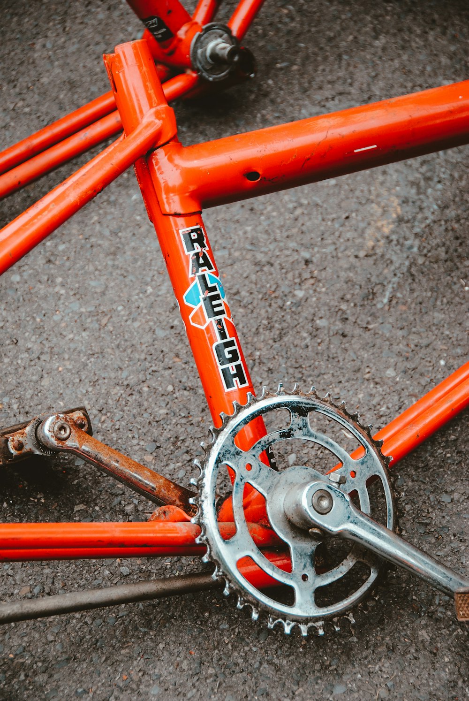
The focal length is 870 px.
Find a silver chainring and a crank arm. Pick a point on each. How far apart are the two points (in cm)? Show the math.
Silver chainring: at (274, 492), depth ≈ 63.5 cm
Crank arm: at (99, 456), depth ≈ 67.7 cm
Offset in the image plane ≈ 13.6 cm
Depth offset = 67.7 - 63.5 = 4.2 cm
Distance = sqrt(offset in the image plane^2 + depth offset^2) = sqrt(13.6^2 + 4.2^2) = 14.2 cm
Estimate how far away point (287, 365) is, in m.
0.84
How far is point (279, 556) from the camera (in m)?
0.64
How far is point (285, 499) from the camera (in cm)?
62.5
